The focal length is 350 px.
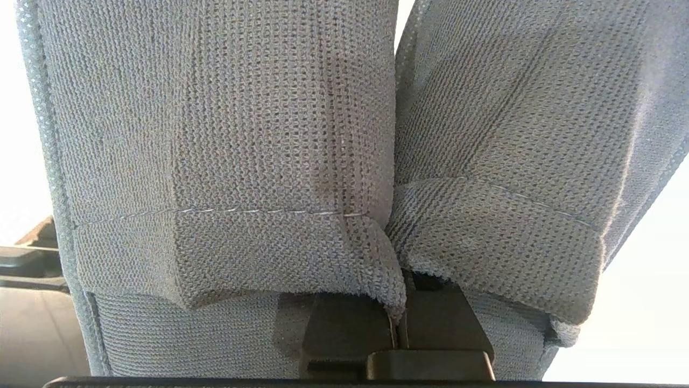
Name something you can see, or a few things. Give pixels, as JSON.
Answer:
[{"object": "slippers", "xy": [225, 140]}]

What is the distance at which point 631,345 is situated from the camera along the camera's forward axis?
0.57 meters

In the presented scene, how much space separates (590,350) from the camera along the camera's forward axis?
572mm

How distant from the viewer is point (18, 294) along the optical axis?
0.27 meters

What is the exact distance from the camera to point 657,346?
22.42 inches

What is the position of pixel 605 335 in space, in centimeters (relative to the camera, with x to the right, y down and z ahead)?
(43.4, 23.0, 56.7)

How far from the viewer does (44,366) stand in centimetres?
29.1

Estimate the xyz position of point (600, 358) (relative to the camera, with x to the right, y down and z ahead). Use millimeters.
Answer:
(433, 272, 578)

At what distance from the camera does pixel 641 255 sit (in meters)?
0.53

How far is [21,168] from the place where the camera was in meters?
0.50

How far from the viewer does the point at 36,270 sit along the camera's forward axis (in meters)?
0.29
